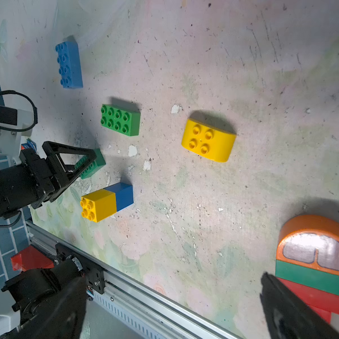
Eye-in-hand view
Q1. By how much, and which way, is the blue oblong brick at (69, 64) off to the side of the gripper? Give it in inches. Reply in plain English.
A1. The lateral move that lines the hand up with the blue oblong brick at (69, 64) is 6.8 inches to the left.

Q2. How far back from the lens is the blue oblong brick at (69, 64)? Give it in inches. Reply in plain English.
A2. The estimated depth of the blue oblong brick at (69, 64) from the camera is 12.7 inches.

